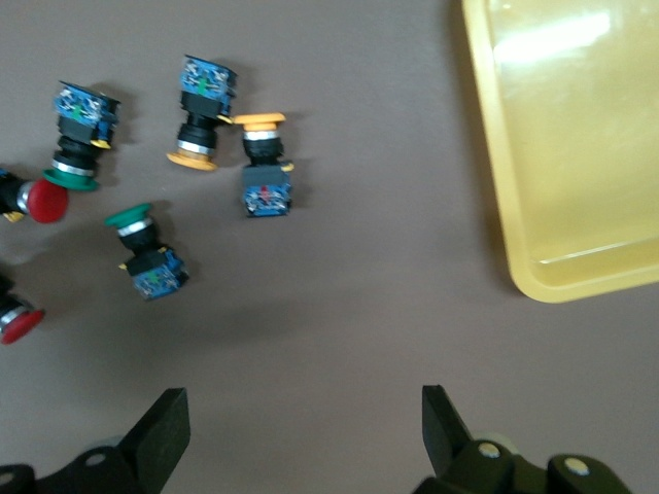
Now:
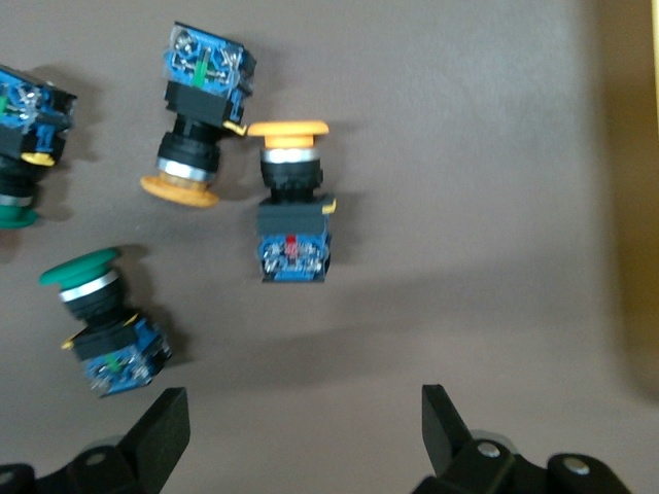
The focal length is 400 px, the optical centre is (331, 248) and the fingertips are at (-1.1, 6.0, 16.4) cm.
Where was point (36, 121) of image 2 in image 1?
[99, 120]
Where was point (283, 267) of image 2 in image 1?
[260, 206]
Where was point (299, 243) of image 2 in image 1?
[269, 190]
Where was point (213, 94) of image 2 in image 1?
[211, 98]
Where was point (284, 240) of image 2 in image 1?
[260, 189]
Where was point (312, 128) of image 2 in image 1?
[274, 117]
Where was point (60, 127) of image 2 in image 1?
[111, 122]
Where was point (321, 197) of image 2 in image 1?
[282, 161]
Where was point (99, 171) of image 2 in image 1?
[137, 151]
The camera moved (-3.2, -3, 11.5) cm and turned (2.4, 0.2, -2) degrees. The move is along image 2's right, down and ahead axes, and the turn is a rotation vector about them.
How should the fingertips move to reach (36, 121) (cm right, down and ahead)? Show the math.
In image 1: (99, 120)
Lens distortion: small
Without the rotation = (99, 120) rotated by (-2.4, -0.2, 2) degrees = (104, 130)
Shift in x = 104 - 36 = 68 px
Pixels from centre = 104 - 331 = -227 px
Depth = (focal length * move right - pixels from centre * move ahead) / shift = (400 * (-3.2) - (-227) * 11.5) / 68 = (-1280 - (-2610.5)) / 68 = 1330.5 / 68 = 19.6 cm
Right of the camera: about -14.7 cm
Down from the camera: about -6.3 cm
Offset = (right, down, depth) - fingertips = (-14.7, -6.3, 19.6) - (-1.1, 6.0, 16.4) = (-13.6, -12.3, 3.2) cm
Is that point where the fingertips would close? no
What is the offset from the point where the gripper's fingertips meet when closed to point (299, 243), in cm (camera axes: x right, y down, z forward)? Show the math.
In image 1: (269, 190)
Lens distortion: small
Without the rotation = (269, 190) rotated by (-2.4, -0.2, 2) degrees = (270, 205)
Shift in y = 205 - 243 = -38 px
Pixels from centre = 205 - 248 = -43 px
Depth = (focal length * move down - pixels from centre * move ahead) / shift = (400 * (-3) - (-43) * 11.5) / (-38) = (-1200 - (-494.5)) / (-38) = -705.5 / (-38) = 18.6 cm
Right of the camera = (x - centre x) * depth / focal length = (299 - 331) * 18.6 / 400 = -1.5 cm
Down from the camera = (y - centre y) * depth / focal length = (243 - 248) * 18.6 / 400 = -0.2 cm
Offset = (right, down, depth) - fingertips = (-1.5, -0.2, 18.6) - (-1.1, 6.0, 16.4) = (-0.4, -6.2, 2.2) cm
Is that point where the fingertips would close? no
